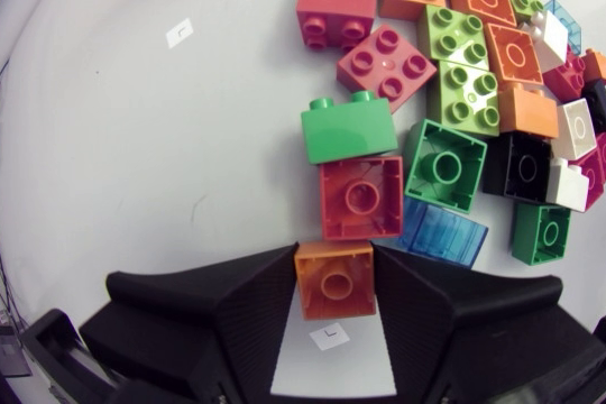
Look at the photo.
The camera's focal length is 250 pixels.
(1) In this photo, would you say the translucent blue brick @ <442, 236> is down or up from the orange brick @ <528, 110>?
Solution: down
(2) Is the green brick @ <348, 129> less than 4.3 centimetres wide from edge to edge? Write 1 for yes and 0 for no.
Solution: 1
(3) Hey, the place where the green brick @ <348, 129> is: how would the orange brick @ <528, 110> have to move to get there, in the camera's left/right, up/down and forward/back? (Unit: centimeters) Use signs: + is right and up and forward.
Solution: [-8.0, -1.4, 0.0]
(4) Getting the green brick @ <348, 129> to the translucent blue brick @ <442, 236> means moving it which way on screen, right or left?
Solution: right
